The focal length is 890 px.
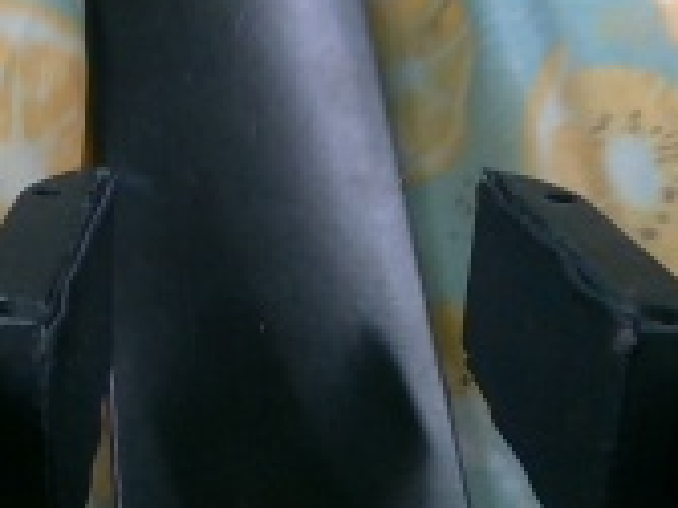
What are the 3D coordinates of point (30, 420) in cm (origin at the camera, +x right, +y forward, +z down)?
(-2.5, 6.9, 1.3)

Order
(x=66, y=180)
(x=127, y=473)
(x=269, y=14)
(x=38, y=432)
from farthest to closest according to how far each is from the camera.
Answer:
(x=269, y=14), (x=127, y=473), (x=66, y=180), (x=38, y=432)

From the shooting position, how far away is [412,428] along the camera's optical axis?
0.429 ft

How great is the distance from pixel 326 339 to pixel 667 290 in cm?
6.1

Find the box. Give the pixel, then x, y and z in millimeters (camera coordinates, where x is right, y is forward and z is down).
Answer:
(241, 188), at (-15, 137, -10)

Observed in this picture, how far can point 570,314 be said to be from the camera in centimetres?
8.3

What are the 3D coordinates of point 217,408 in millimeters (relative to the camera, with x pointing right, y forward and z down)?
(-18, 127, 22)

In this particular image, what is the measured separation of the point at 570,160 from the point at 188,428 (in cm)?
8.7

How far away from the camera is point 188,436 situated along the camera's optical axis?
0.411 feet

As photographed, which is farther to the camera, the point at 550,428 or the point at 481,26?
the point at 481,26

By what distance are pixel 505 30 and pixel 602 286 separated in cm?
9.3

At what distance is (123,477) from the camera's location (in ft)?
0.40

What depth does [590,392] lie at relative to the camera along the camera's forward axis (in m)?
0.08

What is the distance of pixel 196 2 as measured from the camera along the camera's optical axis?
0.14m

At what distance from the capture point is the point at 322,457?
12.7 cm

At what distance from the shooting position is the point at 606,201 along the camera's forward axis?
0.18 meters

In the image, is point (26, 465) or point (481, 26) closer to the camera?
point (26, 465)

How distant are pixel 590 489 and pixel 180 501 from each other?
0.202ft
